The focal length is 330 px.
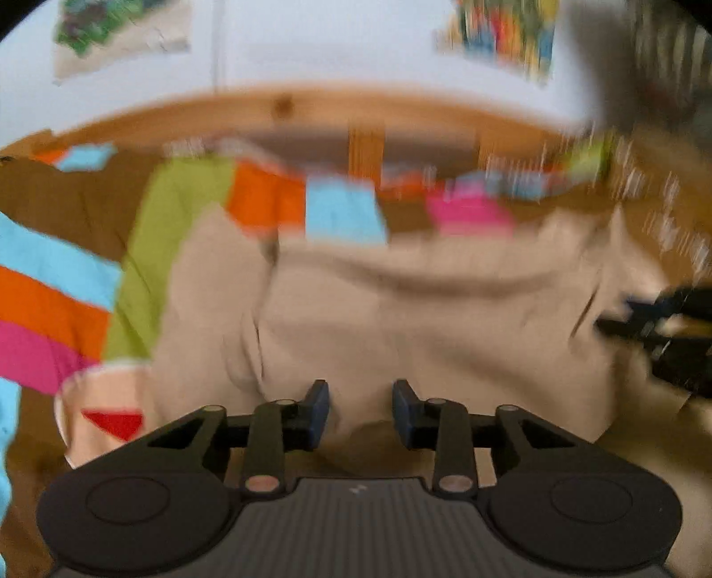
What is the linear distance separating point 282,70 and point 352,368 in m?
0.428

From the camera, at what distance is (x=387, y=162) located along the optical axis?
1.382 feet

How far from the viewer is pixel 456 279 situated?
0.204m

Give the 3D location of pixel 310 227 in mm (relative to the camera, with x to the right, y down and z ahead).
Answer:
(-53, -79, 326)

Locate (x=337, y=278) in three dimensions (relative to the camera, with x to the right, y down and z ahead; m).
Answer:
(-0.015, -0.016, 0.193)

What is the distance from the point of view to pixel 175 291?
0.682 feet

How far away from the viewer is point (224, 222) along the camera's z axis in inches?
8.97

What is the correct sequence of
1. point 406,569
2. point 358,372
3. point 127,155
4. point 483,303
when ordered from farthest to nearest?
point 127,155
point 483,303
point 358,372
point 406,569

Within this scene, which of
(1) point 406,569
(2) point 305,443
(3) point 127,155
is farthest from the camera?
(3) point 127,155

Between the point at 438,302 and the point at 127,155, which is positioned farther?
the point at 127,155

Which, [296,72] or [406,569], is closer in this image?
[406,569]

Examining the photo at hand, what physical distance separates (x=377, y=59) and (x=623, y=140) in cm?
39.7

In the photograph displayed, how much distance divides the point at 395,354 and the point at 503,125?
15.83 inches

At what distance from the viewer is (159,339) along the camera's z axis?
19.2 centimetres

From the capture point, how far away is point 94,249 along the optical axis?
19.7 centimetres

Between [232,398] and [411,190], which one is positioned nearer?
[232,398]

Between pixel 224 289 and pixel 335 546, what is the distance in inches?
7.70

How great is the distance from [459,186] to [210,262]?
0.331m

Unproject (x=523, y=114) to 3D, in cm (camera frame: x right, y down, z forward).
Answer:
(23.8, -28.5, 38.8)

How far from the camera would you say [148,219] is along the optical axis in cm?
23.6

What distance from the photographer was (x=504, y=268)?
21.9cm

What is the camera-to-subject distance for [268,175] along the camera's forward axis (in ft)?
1.060

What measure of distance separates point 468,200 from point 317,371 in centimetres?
30.7
